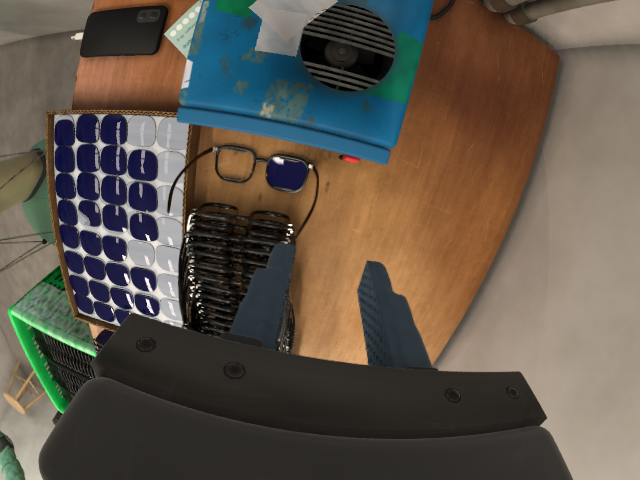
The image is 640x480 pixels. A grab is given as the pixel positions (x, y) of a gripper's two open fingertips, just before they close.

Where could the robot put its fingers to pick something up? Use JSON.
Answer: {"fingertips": [[110, 61], [122, 6]]}

